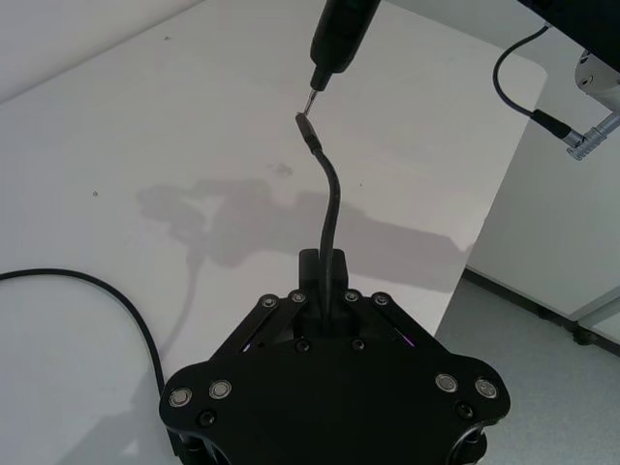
Prompt: Is it the case that the point at x=28, y=227 is closer to the camera than the point at x=373, y=117? (yes/no)
Response: Yes.

Prompt: How much further from the lens than the point at x=52, y=199 is the point at x=555, y=217?
Response: About 577 mm.

Prompt: What's the camera depth reading for the point at x=389, y=50?
Response: About 574 mm.

Prompt: Work out how far the point at x=548, y=318 is from the camera's viewpoint.
Response: About 1264 mm.

Prompt: Depth reading at the point at x=202, y=314?
Response: About 305 mm.

